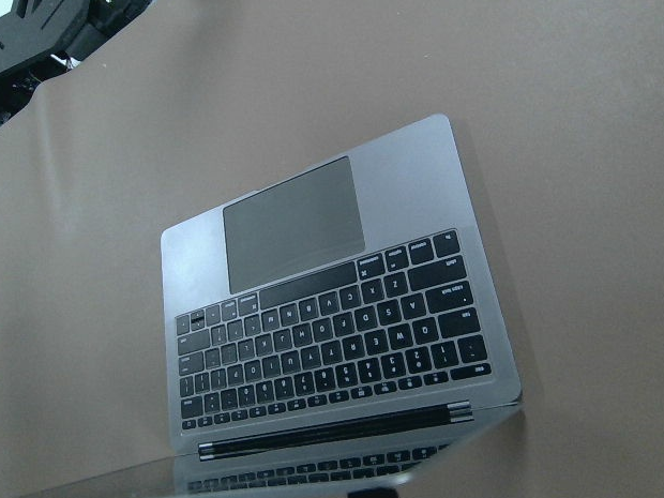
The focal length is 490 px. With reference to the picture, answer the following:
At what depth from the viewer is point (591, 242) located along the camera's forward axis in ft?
1.025

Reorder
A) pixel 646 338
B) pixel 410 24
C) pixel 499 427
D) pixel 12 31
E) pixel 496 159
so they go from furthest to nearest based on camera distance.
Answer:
pixel 12 31 > pixel 410 24 > pixel 496 159 > pixel 499 427 > pixel 646 338

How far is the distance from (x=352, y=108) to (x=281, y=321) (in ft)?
0.627

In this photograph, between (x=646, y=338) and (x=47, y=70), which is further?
(x=47, y=70)

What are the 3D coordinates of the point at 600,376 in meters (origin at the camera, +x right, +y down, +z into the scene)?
(0.160, 0.076, 0.296)

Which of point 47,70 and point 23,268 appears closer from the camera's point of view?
point 23,268

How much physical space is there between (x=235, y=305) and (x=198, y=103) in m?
0.233

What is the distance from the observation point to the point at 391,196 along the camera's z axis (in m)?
0.379

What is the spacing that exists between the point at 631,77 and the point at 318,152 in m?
0.237

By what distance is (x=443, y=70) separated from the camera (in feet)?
1.279

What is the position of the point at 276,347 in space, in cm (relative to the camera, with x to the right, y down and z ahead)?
(-4.5, 8.0, 40.2)

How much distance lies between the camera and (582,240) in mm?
316

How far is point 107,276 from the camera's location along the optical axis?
54.3cm

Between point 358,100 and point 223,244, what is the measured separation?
6.97 inches

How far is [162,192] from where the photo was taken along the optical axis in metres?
0.527

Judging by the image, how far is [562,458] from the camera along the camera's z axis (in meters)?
0.296

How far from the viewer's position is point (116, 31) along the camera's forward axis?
693 mm

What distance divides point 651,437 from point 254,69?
17.45 inches

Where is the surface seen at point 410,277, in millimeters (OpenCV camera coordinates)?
(57, 21, 357)

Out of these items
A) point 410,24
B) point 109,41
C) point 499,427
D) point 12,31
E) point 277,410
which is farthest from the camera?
point 12,31

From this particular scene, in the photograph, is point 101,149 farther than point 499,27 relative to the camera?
Yes

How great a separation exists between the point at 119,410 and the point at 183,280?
15.0 centimetres

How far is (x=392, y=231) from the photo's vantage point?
14.65 inches
